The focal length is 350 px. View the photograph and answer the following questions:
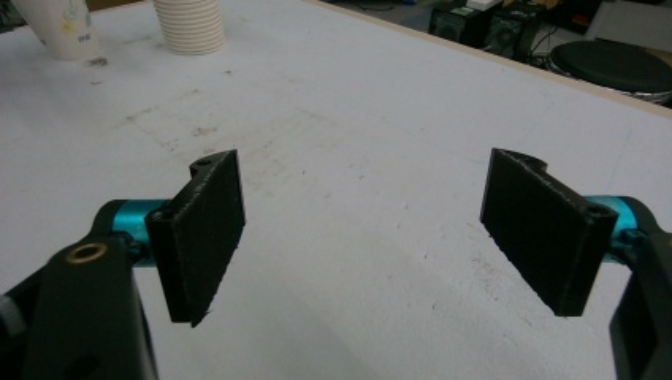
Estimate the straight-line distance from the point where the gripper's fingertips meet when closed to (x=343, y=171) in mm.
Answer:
157

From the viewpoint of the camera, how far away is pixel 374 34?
1.568 feet

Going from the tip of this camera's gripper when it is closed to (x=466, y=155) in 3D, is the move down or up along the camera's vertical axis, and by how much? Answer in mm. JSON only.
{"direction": "up", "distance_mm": 34}

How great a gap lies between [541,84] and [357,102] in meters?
0.21

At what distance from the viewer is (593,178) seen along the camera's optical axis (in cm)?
27.1

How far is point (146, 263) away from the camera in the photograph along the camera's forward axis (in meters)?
0.08

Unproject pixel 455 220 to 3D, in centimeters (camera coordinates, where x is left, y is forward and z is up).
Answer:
(-8.2, 23.5, -2.1)

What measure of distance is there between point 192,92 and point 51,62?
19.3cm

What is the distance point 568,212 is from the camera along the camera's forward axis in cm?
7.5

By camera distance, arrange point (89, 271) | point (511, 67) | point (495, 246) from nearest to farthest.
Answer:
point (89, 271)
point (495, 246)
point (511, 67)

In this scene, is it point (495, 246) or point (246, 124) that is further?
point (246, 124)

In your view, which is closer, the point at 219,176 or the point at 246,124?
the point at 219,176

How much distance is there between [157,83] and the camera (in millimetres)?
364

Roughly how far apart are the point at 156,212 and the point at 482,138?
0.953 ft

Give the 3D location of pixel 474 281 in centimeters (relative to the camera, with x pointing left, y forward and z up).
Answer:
(-8.2, 20.2, -5.4)

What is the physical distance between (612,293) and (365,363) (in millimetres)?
151

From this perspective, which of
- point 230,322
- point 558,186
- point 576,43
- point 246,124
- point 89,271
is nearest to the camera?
point 89,271

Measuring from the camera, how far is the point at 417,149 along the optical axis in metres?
0.29

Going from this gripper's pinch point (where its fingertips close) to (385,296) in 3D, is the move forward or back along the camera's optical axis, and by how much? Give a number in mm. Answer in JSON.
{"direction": "forward", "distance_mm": 81}

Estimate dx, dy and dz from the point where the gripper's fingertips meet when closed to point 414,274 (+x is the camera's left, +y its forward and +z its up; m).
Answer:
(-0.038, 0.092, -0.044)

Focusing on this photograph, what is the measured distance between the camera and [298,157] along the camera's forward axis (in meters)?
0.28

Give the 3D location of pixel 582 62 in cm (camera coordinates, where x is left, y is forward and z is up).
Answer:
(-67.9, 94.1, 35.0)

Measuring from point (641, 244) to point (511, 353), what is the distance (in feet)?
0.41

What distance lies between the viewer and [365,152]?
11.27 inches

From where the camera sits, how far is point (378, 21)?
514mm

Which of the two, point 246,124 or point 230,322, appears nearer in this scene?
point 230,322

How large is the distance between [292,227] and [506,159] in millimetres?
154
